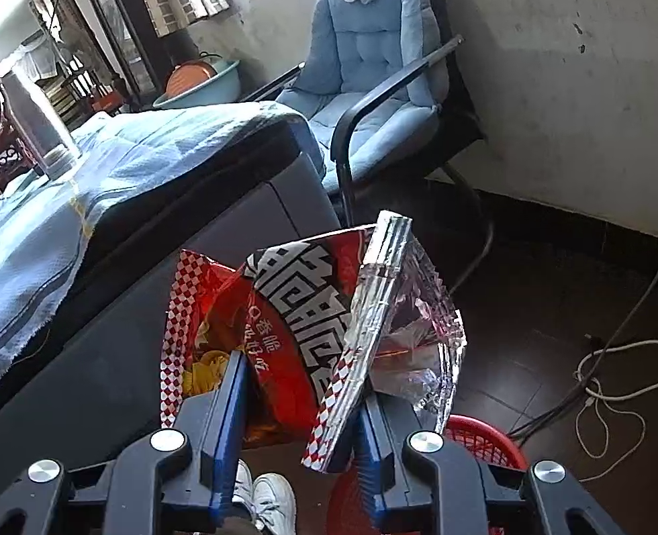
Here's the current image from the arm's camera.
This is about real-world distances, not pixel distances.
The distance separating the point at (642,241) and the point at (275,137) is roughly 99.7 cm.
The z-distance from the camera to the point at (115,46) is 194.1 cm.
Depth comparison of the point at (275,137) and the point at (427,231): the farther is the point at (427,231).
